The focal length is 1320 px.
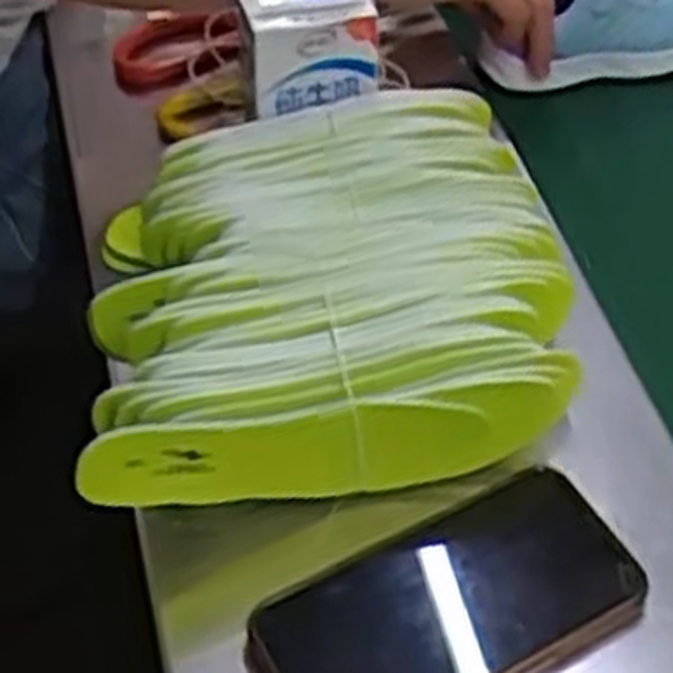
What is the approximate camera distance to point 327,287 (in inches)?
22.26

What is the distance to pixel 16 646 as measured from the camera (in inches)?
52.02

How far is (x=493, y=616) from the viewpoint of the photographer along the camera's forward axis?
0.54 meters

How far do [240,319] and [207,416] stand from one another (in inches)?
2.00

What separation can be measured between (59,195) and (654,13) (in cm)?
39.0

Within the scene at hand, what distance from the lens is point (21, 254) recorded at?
2.693 feet

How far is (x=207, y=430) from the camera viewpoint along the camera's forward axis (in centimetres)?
51.8

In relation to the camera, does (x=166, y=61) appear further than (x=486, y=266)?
Yes

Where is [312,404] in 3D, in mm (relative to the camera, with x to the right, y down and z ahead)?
(-10, 27, 534)

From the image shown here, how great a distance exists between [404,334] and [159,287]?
11.3cm

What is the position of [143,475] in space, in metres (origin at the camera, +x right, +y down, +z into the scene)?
(-0.075, 0.054, 0.524)

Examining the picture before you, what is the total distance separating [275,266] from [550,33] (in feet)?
1.03

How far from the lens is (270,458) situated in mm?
541

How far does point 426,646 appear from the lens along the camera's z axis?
1.729 ft

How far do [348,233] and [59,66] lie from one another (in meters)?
0.40

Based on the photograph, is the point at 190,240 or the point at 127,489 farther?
the point at 190,240

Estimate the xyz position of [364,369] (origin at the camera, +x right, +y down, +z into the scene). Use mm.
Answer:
(11, 13, 540)

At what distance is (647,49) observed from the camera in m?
0.83

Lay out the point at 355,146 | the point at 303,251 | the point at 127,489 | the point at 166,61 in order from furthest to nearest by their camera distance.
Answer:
1. the point at 166,61
2. the point at 355,146
3. the point at 303,251
4. the point at 127,489

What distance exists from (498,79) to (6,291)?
34.0cm

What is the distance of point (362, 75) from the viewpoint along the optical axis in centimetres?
68.9

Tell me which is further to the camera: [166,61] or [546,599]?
[166,61]

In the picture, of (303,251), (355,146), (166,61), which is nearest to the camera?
(303,251)
